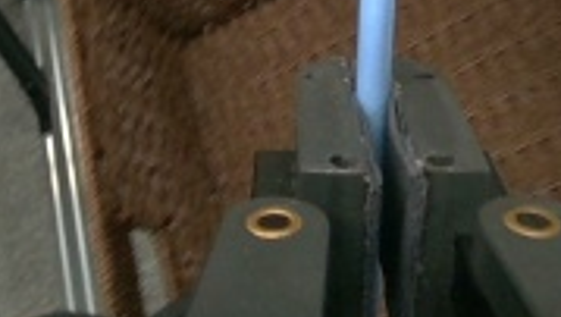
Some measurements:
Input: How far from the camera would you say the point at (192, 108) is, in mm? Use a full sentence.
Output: The depth of the point at (192, 108) is 424 millimeters.
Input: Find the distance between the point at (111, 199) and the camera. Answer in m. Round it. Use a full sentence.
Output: Measured from the camera, the point at (111, 199) is 0.31 meters away.
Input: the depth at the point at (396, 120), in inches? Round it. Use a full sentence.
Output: From the lens, the point at (396, 120) is about 4 inches away.
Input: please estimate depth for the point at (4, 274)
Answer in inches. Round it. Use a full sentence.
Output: The distance from the camera to the point at (4, 274) is 50 inches.
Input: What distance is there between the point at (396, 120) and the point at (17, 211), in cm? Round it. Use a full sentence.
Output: The point at (396, 120) and the point at (17, 211) are 130 centimeters apart.
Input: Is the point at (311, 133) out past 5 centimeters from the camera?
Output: yes
